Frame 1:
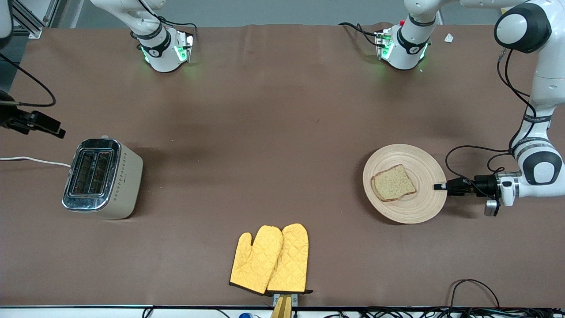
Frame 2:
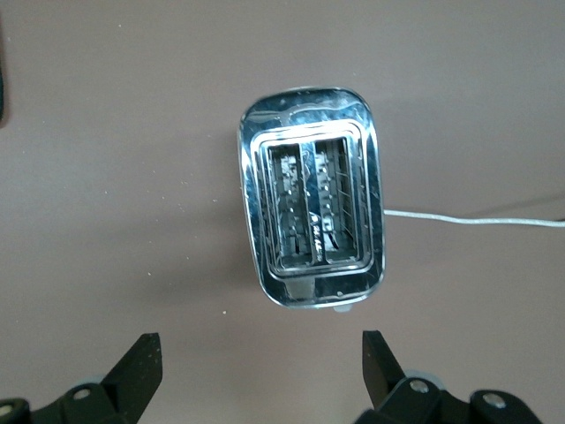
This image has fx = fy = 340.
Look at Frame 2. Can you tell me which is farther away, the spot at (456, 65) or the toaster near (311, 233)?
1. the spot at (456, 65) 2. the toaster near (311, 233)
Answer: 1
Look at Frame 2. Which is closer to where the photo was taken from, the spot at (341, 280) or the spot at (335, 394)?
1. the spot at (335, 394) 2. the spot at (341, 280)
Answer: 2
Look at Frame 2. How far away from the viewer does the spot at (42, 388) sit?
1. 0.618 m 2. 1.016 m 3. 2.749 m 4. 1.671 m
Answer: 1
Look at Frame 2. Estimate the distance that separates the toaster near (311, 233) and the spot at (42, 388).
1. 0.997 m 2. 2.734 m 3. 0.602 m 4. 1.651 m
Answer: 3
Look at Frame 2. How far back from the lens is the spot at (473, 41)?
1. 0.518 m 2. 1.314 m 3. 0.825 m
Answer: 1
